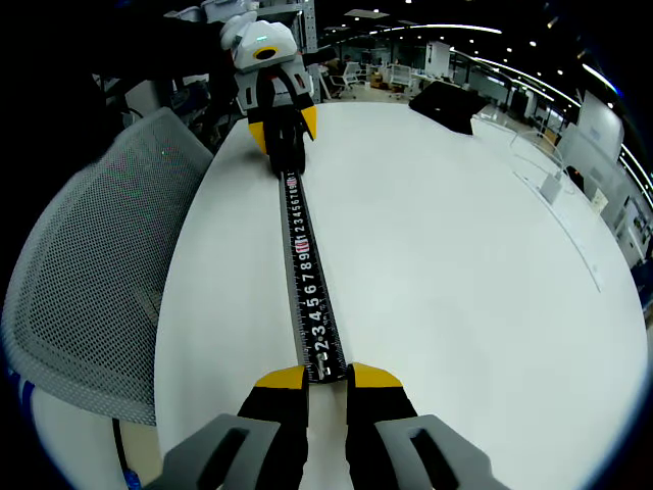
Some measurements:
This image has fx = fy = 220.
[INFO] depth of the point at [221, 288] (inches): 6.6
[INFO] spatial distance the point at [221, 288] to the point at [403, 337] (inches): 5.9
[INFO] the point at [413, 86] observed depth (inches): 115.3
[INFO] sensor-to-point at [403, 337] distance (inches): 5.5
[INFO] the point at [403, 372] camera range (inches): 4.9
